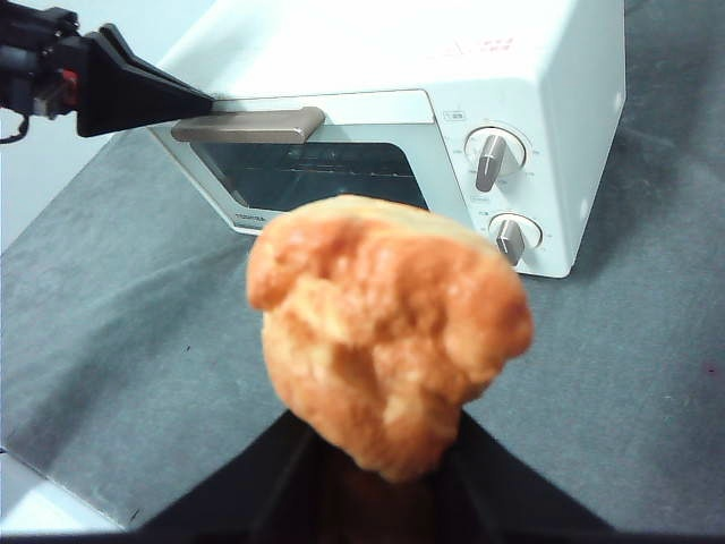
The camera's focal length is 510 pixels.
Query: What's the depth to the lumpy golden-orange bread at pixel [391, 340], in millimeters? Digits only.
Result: 81
